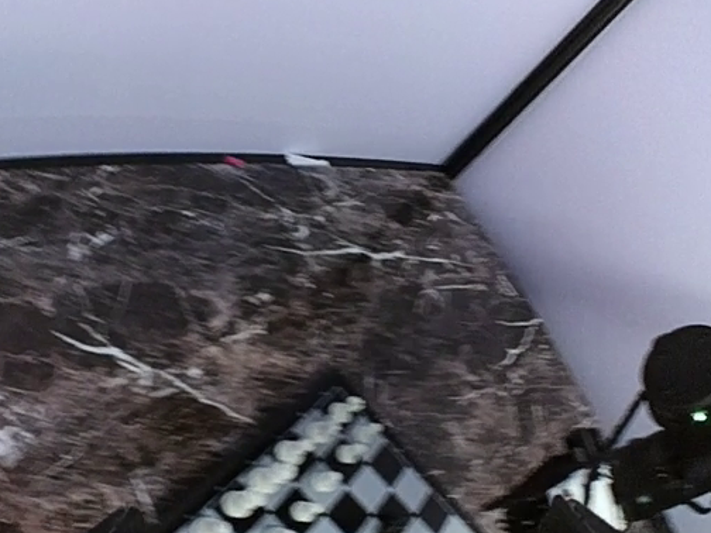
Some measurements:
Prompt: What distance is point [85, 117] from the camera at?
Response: Roughly 0.402 m

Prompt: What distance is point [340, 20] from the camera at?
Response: Roughly 0.467 m

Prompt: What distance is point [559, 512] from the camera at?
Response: Roughly 0.086 m

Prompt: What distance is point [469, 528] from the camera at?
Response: Roughly 0.396 m

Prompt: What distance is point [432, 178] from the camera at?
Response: Roughly 0.778 m

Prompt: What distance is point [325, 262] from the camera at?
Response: Roughly 0.518 m

